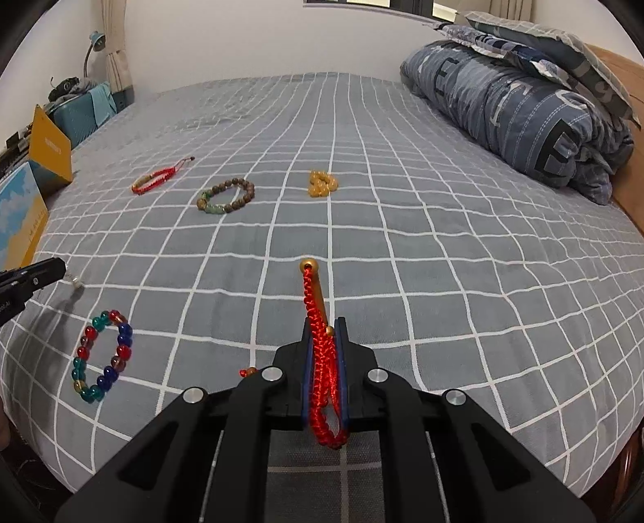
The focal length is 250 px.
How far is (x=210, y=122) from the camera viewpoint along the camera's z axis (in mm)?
552

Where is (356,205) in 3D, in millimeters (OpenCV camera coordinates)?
(34, -55, 245)

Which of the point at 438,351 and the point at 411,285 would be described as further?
the point at 411,285

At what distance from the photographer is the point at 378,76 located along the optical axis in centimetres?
93.2

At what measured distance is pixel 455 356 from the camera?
0.444 ft

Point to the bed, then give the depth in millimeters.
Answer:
(402, 242), 211 millimeters

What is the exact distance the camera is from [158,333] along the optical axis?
13.7 cm

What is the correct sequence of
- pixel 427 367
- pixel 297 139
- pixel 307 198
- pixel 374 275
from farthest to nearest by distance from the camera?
pixel 297 139
pixel 307 198
pixel 374 275
pixel 427 367

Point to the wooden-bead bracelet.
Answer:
(226, 197)

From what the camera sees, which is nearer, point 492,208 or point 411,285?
point 411,285

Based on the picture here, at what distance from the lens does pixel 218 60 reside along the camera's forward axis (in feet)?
2.798

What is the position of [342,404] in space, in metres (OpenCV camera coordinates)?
(0.006, 0.042, 0.065)

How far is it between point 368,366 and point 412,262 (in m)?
0.130

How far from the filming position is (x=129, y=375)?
111 mm

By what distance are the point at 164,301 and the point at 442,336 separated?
0.192 metres

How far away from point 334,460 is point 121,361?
0.462ft

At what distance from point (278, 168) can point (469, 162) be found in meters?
0.343

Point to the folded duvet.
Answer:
(521, 104)

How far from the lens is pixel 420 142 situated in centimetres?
44.6

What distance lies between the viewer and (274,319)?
0.508 ft

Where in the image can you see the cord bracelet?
[156, 179]

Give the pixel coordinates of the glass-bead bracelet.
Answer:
(103, 358)
